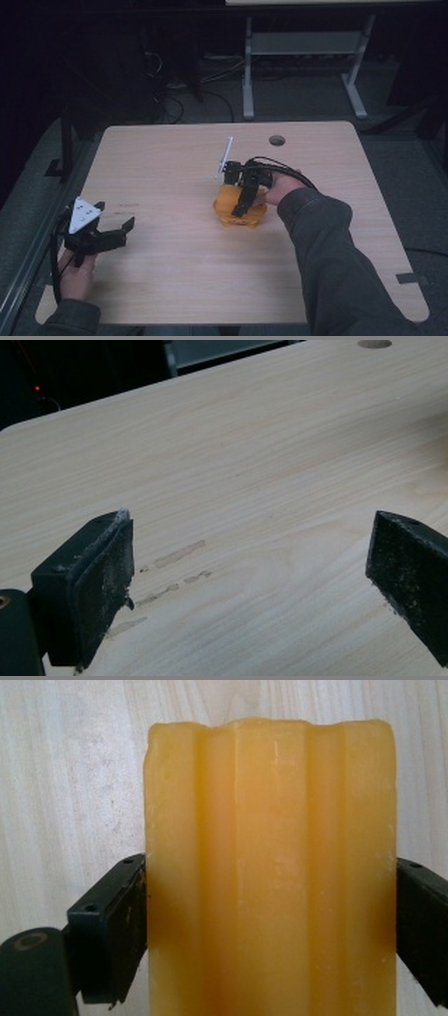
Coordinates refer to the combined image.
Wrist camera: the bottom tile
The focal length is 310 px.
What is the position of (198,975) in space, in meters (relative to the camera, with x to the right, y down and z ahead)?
(-0.006, 0.032, 0.077)

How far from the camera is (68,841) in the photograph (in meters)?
0.174

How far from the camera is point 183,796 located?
2.96 inches

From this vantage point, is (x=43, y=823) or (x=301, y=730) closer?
(x=301, y=730)

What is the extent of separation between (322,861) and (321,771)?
22 millimetres

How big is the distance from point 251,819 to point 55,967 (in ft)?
0.163

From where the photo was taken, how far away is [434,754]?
161mm

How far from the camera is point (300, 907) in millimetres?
73

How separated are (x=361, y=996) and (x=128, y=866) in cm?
7.1

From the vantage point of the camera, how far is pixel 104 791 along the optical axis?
172mm

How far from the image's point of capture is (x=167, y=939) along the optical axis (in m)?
0.078

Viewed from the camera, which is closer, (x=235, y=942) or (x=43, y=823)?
(x=235, y=942)

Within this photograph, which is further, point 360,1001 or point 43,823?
point 43,823

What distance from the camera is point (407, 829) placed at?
0.164 metres

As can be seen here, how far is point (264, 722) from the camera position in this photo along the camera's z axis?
2.82 inches

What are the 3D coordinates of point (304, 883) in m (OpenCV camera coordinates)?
(0.019, 0.009, 0.073)

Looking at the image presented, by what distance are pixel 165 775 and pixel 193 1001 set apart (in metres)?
0.057
